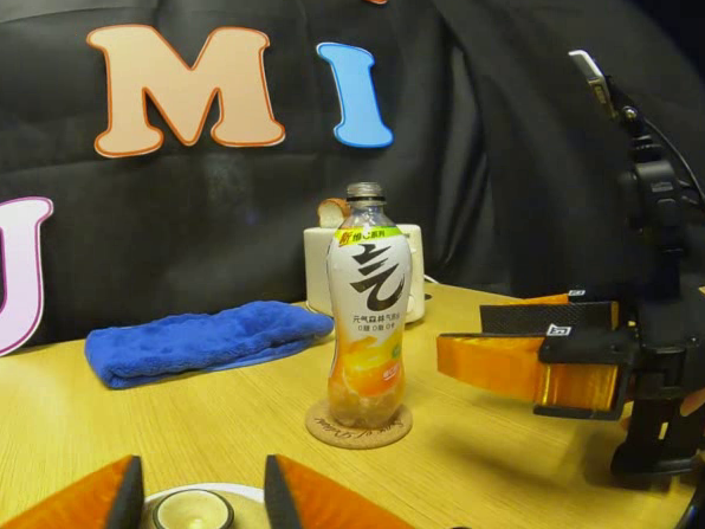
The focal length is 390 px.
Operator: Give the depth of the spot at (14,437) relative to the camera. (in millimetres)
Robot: 206 millimetres.
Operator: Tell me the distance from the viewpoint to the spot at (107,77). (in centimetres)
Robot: 51 centimetres.
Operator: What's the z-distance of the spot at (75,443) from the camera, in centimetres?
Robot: 23 centimetres.
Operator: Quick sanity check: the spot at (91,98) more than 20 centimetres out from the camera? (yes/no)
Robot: Yes.
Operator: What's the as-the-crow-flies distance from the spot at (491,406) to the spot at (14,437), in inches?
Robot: 18 inches.
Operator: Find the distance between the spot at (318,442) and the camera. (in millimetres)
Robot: 280 millimetres.
